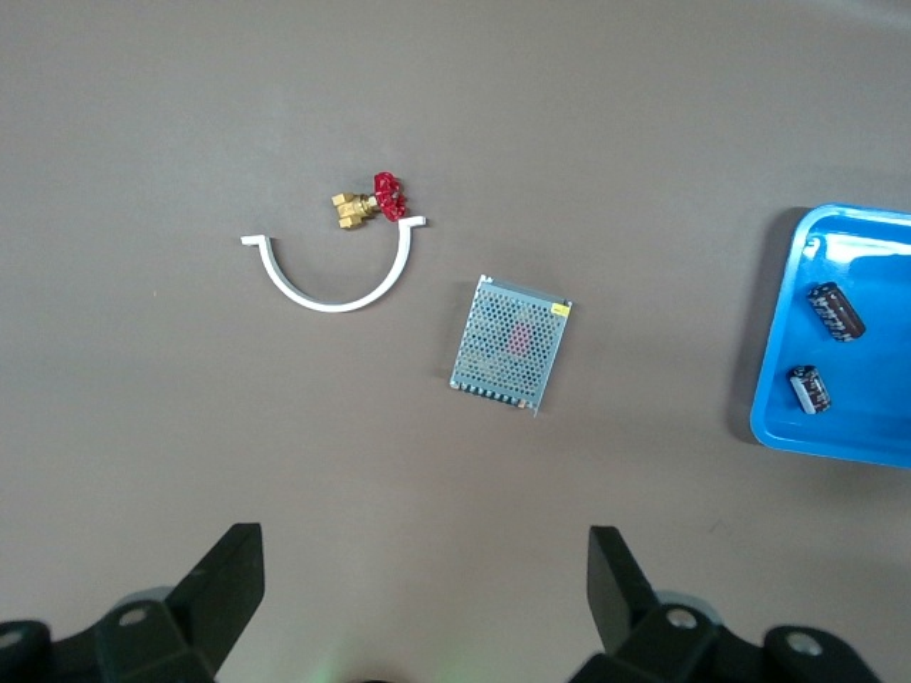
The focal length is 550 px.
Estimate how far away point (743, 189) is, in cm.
58.3
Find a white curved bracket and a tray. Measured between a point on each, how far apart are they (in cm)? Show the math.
White curved bracket: pixel (254, 241), depth ≈ 58.9 cm
Tray: pixel (856, 248), depth ≈ 58.5 cm
Gap across the image ≈ 64.4 cm
Depth gap = 58.9 − 58.5 = 0.4 cm
Straight-line distance = √(gap across the image² + depth gap²) = √(64.4² + 0.4²) = 64.4 cm
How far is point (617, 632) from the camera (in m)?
0.121
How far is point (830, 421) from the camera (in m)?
0.618
